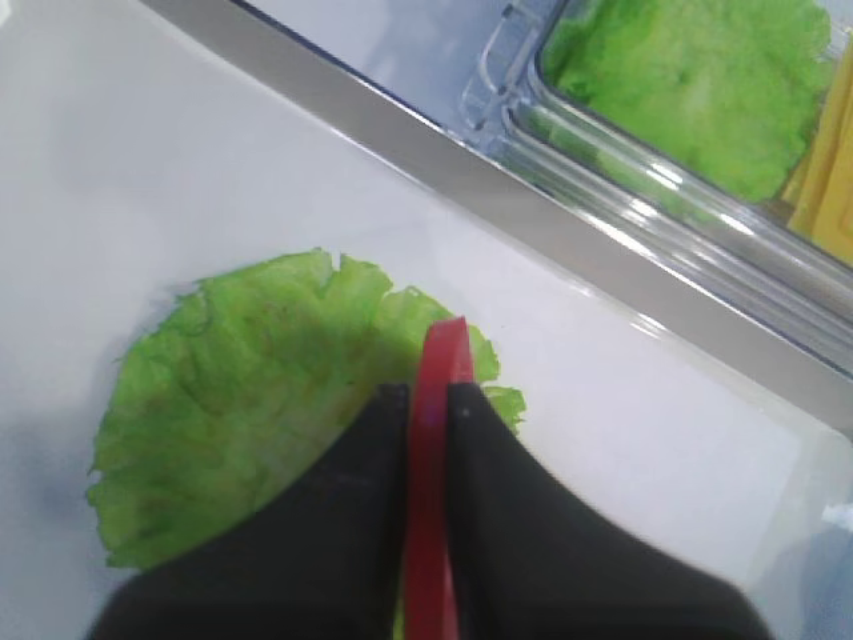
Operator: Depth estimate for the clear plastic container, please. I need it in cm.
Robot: 18.7 cm
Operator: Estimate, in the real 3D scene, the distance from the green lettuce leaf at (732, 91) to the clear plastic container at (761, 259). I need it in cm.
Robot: 6.2 cm
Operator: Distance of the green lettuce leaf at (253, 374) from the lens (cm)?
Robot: 18.2 cm
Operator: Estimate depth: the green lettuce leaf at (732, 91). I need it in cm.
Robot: 21.3 cm
